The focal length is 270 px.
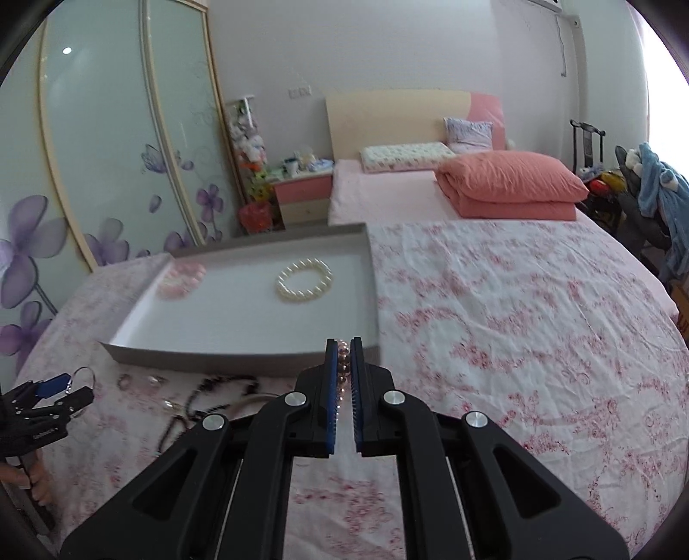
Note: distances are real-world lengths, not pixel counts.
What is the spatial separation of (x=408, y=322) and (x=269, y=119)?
2222 millimetres

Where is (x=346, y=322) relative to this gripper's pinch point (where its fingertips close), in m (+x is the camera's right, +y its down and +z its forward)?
(0.001, 0.004, 0.124)

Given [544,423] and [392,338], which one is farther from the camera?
[392,338]

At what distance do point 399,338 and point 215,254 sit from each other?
30.1 centimetres

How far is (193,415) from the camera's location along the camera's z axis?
0.181 m

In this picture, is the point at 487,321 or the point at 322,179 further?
the point at 322,179

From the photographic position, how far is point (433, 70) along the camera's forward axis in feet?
5.120

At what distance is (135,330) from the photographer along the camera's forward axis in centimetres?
27.7

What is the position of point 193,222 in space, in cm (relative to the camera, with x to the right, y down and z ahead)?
(-96.9, -36.6, 149.5)

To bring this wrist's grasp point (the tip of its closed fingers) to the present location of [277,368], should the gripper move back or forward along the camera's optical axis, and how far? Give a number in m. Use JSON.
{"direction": "forward", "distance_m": 0.070}

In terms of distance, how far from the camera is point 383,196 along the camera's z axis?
4.341ft

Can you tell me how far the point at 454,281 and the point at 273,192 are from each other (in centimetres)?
199.8

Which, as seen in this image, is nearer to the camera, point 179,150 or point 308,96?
point 179,150

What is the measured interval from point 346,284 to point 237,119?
2.056 m

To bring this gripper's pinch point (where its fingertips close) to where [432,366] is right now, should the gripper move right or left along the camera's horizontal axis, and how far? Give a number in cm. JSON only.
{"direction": "right", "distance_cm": 7.1}

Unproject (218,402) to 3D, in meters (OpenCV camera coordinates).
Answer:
(-0.108, 0.106, 0.193)

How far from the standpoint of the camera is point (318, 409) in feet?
0.230

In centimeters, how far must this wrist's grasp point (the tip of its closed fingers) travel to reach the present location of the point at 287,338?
13.0

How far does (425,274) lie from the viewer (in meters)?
0.299

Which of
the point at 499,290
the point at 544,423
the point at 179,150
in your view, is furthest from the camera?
the point at 179,150

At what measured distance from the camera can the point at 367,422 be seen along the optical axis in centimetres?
6.5

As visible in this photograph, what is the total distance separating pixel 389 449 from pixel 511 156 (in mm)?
1352

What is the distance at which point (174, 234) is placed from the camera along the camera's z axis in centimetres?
133.6

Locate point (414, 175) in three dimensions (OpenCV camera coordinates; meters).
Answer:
(0.440, -0.650, 1.539)

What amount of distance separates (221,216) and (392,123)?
1.523 meters

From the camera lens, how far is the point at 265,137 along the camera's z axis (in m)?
1.946

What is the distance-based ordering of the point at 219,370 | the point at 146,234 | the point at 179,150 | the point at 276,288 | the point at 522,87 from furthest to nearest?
the point at 522,87 > the point at 179,150 > the point at 146,234 > the point at 276,288 > the point at 219,370
